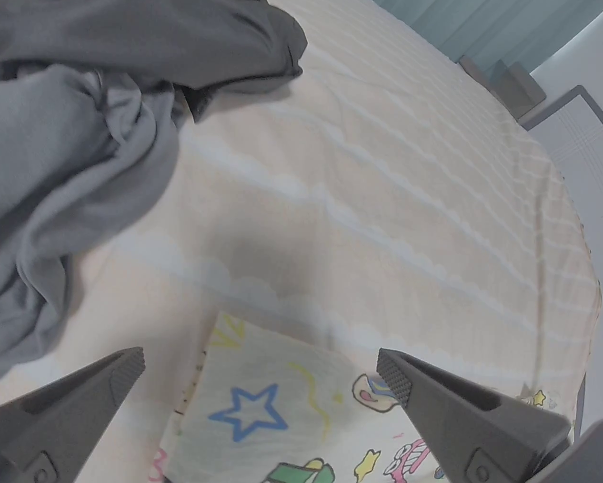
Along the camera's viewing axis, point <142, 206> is 107 millimeters out.
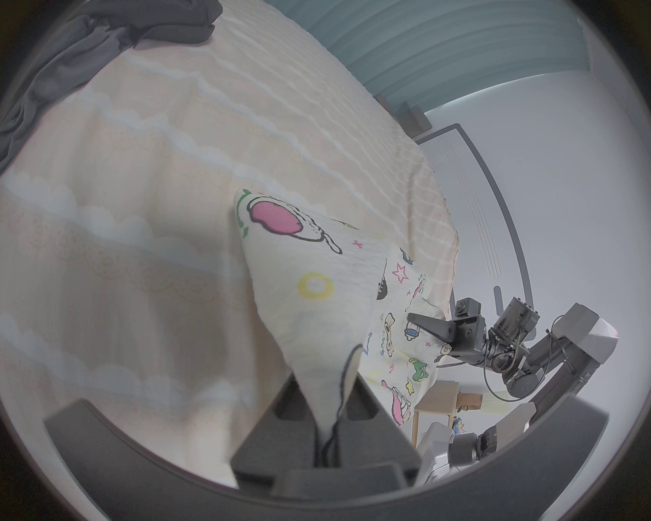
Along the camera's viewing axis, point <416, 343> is 203 millimeters out.
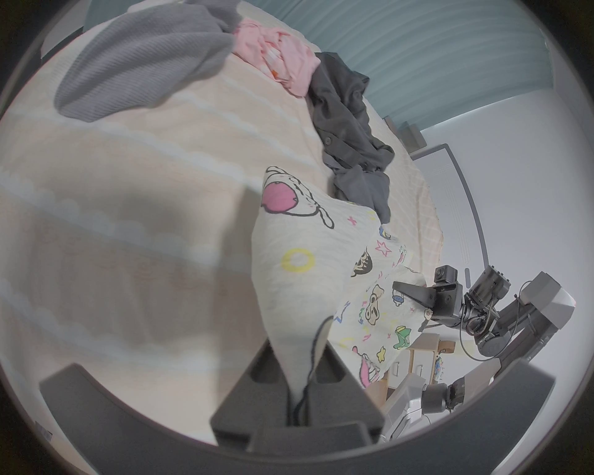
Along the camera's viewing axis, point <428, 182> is 1203 millimeters out.
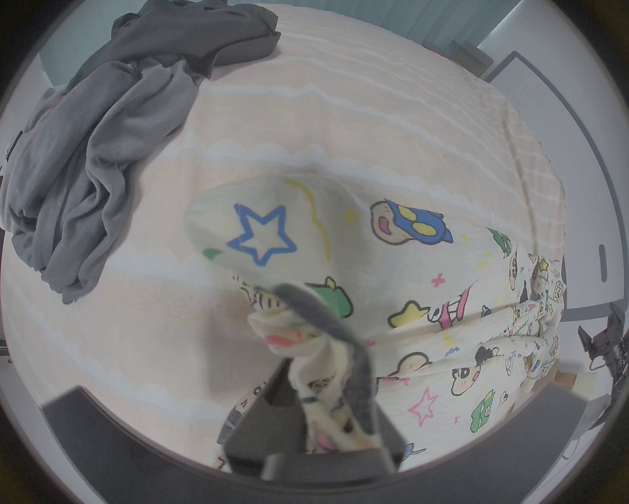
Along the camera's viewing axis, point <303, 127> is 104 millimeters out.
